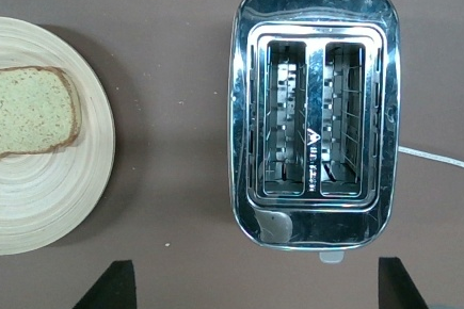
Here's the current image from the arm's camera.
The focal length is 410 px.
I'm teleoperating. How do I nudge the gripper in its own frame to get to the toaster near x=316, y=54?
right by 0.041 m, then up by 0.090 m, then forward by 0.215 m
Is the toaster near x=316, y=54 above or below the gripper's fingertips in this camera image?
above
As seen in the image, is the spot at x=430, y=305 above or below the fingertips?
below
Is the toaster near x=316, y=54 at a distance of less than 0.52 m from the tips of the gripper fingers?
yes
